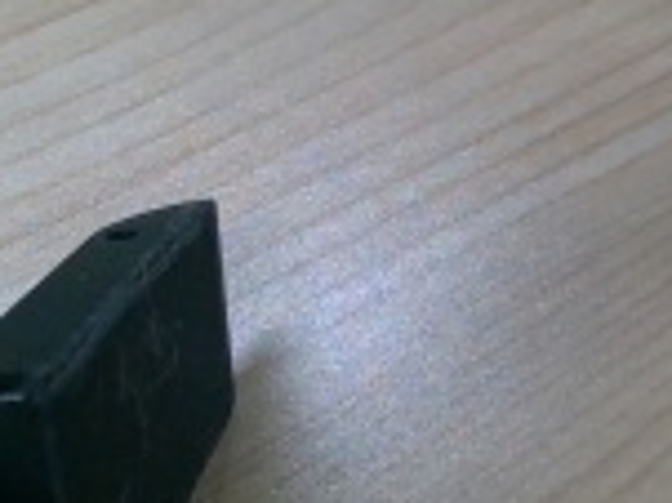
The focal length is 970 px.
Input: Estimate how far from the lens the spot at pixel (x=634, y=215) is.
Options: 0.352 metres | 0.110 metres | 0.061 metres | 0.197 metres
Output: 0.110 metres
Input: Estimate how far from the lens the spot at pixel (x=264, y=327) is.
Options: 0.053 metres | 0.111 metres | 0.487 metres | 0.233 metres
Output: 0.111 metres
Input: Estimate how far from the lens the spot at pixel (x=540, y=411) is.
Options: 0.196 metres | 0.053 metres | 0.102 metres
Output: 0.102 metres
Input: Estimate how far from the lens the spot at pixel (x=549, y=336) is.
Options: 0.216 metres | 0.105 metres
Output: 0.105 metres
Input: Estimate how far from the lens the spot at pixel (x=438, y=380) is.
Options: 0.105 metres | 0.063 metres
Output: 0.105 metres
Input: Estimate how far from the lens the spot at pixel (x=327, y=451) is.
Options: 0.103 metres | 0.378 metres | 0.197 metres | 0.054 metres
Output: 0.103 metres
